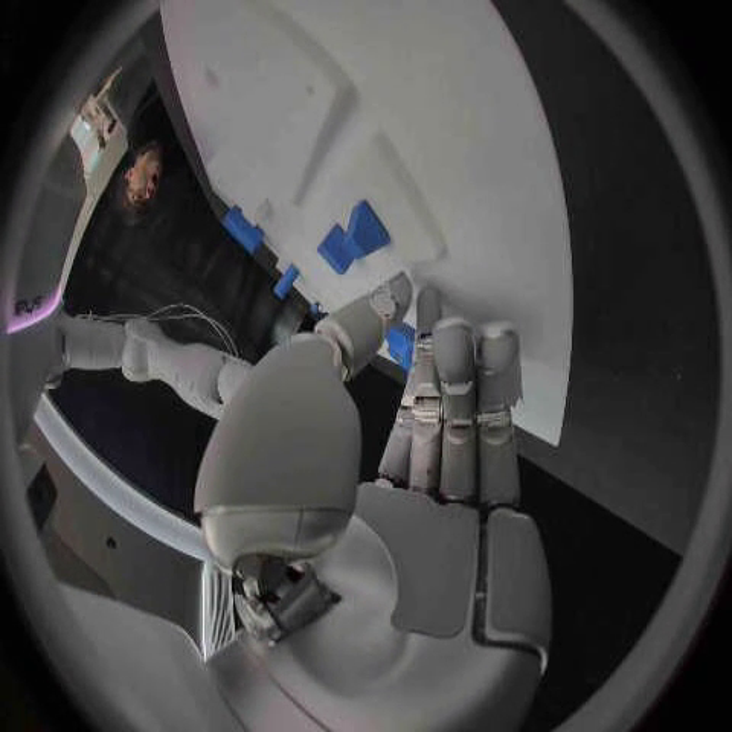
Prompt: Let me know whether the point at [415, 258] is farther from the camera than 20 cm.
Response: no

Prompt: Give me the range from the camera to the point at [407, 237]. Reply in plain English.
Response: Close to 8.8 cm.

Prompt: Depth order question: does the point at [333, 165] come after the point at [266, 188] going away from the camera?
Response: no

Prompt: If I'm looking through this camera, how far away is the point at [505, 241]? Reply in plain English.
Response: 6.2 cm.

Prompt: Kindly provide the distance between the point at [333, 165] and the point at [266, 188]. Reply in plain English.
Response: I get 9.3 cm.

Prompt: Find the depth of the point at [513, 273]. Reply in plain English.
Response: Its depth is about 6.9 cm.

